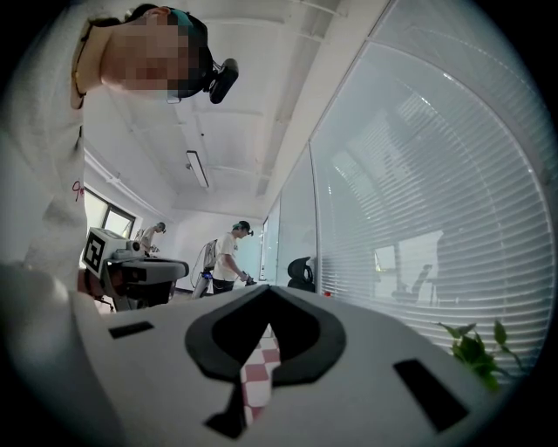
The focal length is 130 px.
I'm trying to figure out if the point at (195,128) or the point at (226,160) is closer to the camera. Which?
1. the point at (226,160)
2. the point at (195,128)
2. the point at (195,128)

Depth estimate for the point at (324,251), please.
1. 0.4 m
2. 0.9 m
2. 0.9 m

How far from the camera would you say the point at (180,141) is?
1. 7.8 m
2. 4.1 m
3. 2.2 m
3. 2.2 m

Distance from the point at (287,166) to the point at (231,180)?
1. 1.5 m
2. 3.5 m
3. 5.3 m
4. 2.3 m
4. 2.3 m

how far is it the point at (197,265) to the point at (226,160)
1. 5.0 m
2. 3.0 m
2. 3.0 m

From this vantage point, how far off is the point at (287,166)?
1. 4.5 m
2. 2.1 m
2. 2.1 m

